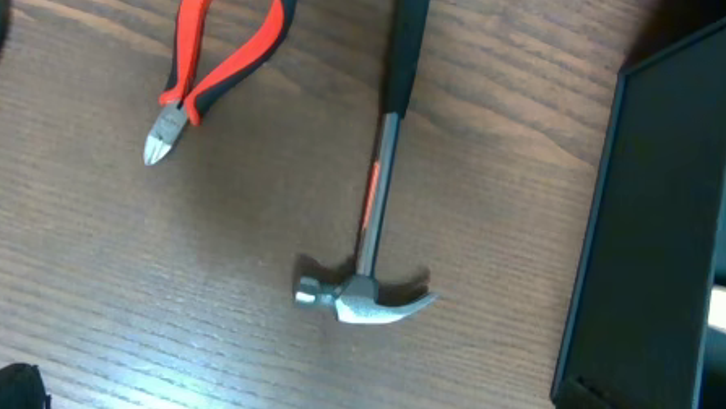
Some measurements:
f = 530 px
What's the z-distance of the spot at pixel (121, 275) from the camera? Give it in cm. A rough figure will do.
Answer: 24 cm or so.
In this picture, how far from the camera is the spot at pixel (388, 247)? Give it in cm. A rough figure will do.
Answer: Around 27 cm.
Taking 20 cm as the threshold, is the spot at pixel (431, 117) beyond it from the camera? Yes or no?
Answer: yes
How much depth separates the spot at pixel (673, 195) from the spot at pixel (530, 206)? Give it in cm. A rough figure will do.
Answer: 4 cm more distance.
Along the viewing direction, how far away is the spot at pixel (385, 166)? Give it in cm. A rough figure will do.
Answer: About 26 cm from the camera.
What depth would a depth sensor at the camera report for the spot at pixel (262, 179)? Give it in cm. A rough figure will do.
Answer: The camera is 26 cm from the spot at pixel (262, 179).
